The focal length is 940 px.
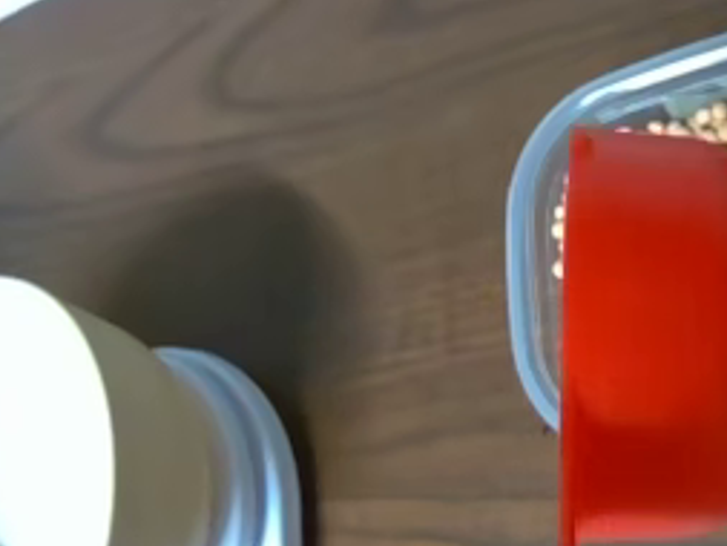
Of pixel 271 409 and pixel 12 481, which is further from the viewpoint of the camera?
pixel 12 481

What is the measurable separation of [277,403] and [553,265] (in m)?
0.176

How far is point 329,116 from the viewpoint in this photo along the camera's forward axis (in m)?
0.439

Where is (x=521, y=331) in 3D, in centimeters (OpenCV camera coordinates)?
(4.6, 1.7, 26.9)

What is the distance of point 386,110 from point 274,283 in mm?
91

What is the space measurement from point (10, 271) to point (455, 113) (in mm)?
283

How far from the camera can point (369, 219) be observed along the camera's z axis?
41.0cm

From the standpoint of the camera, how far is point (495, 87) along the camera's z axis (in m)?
0.387

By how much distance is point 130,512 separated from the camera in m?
0.313

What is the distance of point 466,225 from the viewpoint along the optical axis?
14.86 inches

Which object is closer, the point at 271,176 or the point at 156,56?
the point at 271,176

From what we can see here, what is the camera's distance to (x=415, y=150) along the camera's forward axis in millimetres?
404

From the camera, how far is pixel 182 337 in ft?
1.510

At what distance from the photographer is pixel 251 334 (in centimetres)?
43.3

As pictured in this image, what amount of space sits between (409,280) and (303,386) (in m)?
0.066

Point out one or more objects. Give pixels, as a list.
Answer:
- scoop (662, 366)

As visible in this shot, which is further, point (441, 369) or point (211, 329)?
point (211, 329)

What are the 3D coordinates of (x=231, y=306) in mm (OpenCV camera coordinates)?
(-57, 16, 445)
